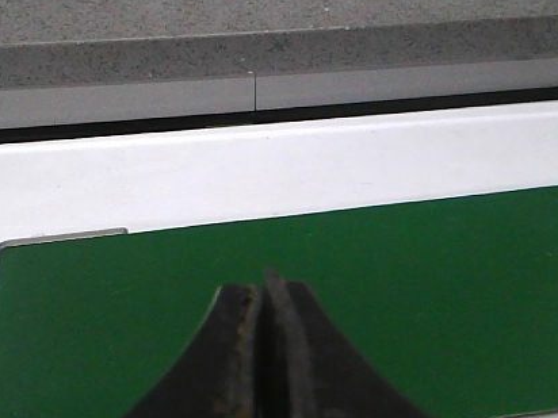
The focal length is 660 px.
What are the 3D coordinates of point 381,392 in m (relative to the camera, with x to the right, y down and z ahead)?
(0.012, 0.021, 0.080)

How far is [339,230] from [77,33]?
0.897 ft

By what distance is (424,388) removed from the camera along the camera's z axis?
0.340 meters

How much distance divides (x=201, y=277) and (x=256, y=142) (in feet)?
0.723

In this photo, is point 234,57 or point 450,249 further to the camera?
point 234,57

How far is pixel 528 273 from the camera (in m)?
0.394

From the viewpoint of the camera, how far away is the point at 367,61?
56.9 centimetres

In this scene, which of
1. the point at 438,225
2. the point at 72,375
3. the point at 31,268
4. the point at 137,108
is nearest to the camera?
the point at 72,375

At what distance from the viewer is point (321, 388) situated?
80 mm

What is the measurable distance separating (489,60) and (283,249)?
1.010 feet

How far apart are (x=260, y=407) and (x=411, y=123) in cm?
51.8

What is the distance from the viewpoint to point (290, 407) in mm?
85

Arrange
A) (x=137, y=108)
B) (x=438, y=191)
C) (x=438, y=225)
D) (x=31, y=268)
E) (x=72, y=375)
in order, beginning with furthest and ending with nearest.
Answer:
(x=137, y=108) → (x=438, y=191) → (x=438, y=225) → (x=31, y=268) → (x=72, y=375)

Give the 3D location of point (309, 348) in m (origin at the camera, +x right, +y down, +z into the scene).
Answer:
(0.004, 0.019, 0.092)

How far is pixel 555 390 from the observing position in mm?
342

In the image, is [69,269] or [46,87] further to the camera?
[46,87]

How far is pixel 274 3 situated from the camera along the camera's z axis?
56.6 cm

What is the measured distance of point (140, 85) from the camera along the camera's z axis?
56.1 centimetres

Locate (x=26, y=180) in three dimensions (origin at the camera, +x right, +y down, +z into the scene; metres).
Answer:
(-0.207, -0.023, 0.540)

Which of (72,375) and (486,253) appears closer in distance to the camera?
(72,375)

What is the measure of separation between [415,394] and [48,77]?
377 mm

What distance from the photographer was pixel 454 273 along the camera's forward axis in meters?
0.393

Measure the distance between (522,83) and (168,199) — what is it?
1.157 ft
